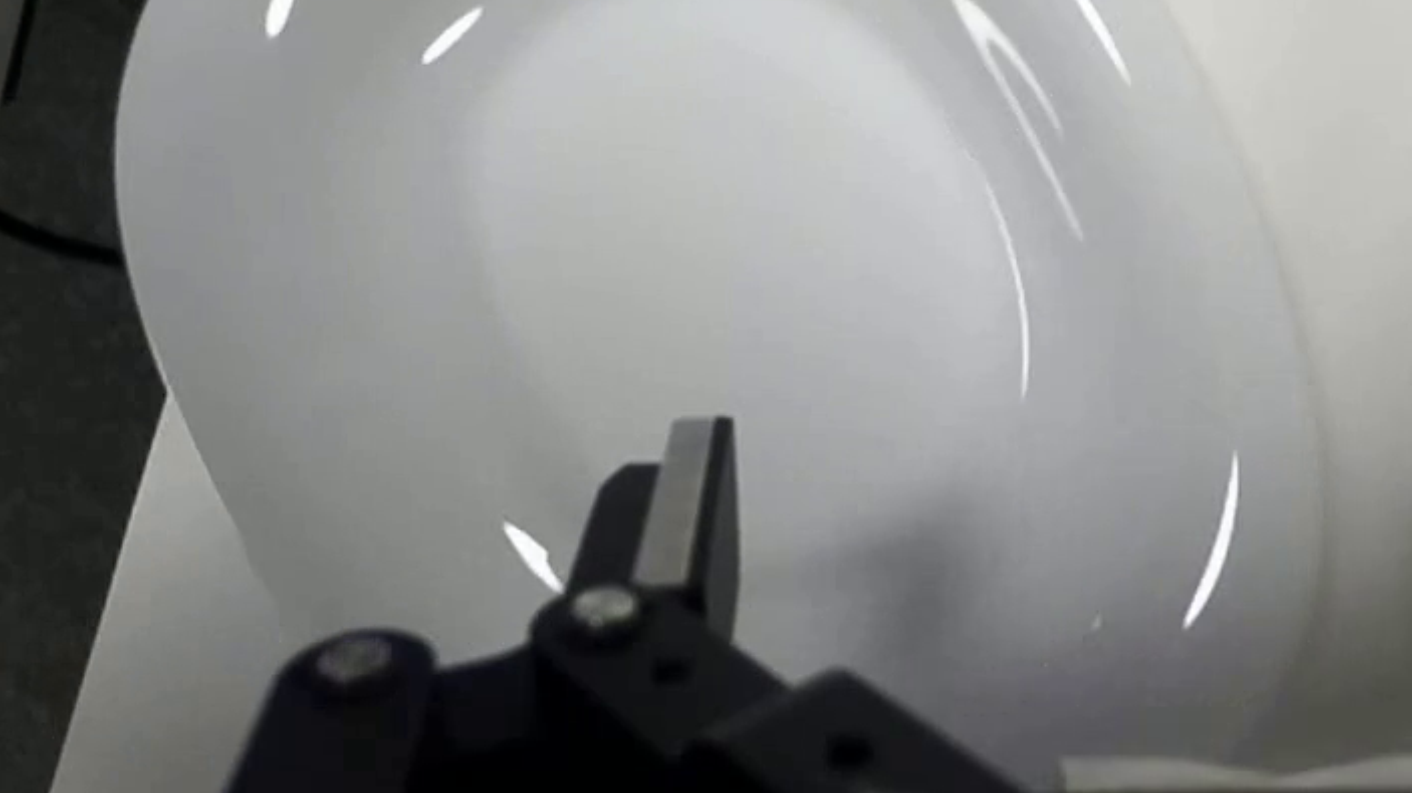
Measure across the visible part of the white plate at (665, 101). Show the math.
True span: about 21.8 cm
Opposite edges: (136, 49), (1281, 285)
Span in pixels = sqrt((1281 - 136)^2 + (285 - 49)^2) = 1169 px
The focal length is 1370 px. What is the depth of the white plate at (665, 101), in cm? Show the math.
Depth = focal length * true span / span in pixels = 1370 * 21.8 / 1169 = 25.5 cm
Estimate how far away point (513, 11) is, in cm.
26.2
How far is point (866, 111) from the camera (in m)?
0.239
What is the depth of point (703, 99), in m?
0.252
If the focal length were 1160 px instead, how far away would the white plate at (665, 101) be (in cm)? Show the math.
Depth = focal length * true span / span in pixels = 1160 * 21.8 / 1169 = 21.6 cm
